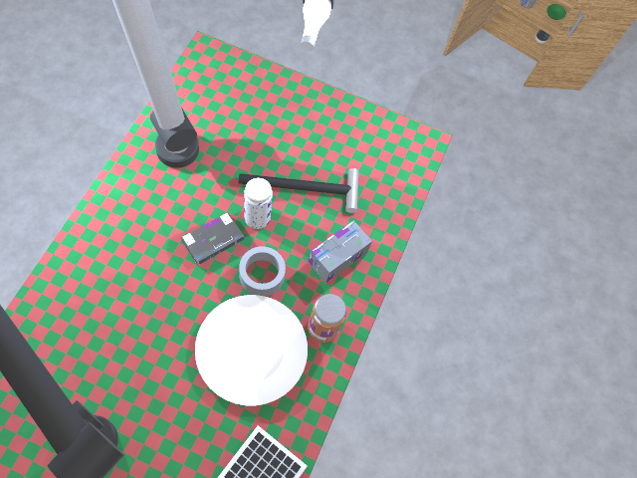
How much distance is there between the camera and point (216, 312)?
4.586ft

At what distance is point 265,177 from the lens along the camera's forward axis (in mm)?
1539

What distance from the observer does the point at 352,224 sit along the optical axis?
1462mm

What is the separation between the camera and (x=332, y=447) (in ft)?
7.030

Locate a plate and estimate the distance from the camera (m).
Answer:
(251, 350), 1.384 m

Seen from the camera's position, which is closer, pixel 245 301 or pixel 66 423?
pixel 66 423

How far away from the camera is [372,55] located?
9.362 feet

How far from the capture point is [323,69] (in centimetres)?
279.5

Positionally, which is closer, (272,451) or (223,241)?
(272,451)

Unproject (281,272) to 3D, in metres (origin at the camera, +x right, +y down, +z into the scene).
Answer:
(-0.084, 0.075, 1.418)

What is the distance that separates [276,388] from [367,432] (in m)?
0.934

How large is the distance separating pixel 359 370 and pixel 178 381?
103.4cm

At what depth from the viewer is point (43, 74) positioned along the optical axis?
103.82 inches

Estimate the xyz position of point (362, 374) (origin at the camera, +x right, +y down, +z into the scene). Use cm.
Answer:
(15.7, 48.3, 225.5)

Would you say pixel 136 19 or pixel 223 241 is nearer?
pixel 136 19

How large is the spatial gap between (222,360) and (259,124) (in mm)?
622

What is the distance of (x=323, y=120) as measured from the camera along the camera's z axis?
165.5 cm

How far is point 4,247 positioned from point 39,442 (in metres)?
1.266

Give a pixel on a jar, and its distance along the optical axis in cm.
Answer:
[258,203], 139.1 cm

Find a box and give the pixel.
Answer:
(339,251)
